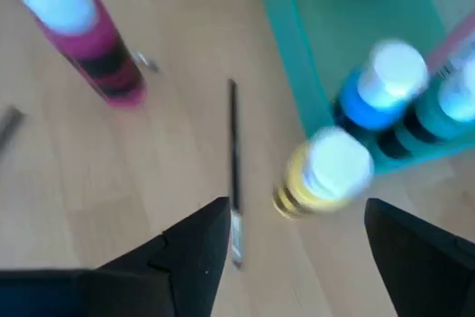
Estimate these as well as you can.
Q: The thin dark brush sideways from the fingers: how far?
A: I'd say 4.0 cm left.
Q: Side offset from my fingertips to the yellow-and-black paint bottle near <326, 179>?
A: 1.1 cm right.
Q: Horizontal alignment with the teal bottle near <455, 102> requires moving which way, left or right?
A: Confirmed: right.
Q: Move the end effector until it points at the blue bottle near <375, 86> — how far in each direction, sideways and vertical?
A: Jog 3.8 cm right and 4.0 cm up.
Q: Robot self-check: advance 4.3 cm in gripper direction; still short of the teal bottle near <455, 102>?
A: yes
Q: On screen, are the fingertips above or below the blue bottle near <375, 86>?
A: The fingertips appear below the blue bottle near <375, 86> in the picture.
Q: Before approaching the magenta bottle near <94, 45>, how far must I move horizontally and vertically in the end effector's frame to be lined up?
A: Move 10.6 cm left and 5.8 cm up.
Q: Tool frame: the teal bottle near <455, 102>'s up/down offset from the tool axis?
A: About 3.1 cm up.
